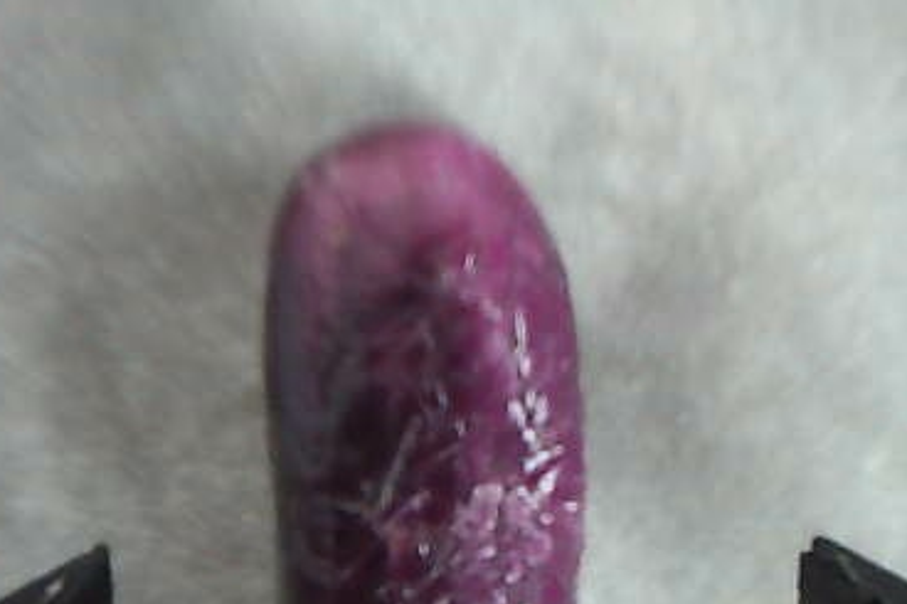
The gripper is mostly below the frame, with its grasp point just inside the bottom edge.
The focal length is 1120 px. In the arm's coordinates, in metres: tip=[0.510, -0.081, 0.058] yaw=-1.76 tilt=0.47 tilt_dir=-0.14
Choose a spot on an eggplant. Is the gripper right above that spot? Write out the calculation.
Eggplant: pixel (427, 550)
Going straight down, the gripper lands at: (458, 575)
Error right in the image ≈ -0.004 m
Error up in the image ≈ 0.003 m
Image right, in the arm's axes = (cos(yaw), sin(yaw)) = (cos(-1.76), sin(-1.76)) = (-0.188, -0.982)
Image up, in the arm's axes = (-sin(yaw), cos(yaw)) = (0.982, -0.188)
Move = error right * image right + error up * image up = -0.004 * (-0.188, -0.982) + 0.003 * (0.982, -0.188) = (0.004, 0.003) m
New position = tip + move = (0.510, -0.081) + (0.004, 0.003) = (0.514, -0.078) m
Distance to move = sqrt(0.004^2 + 0.003^2) = 0.005 m
Lined up (within 0.02 m)? 0.005 < 0.02, so yes
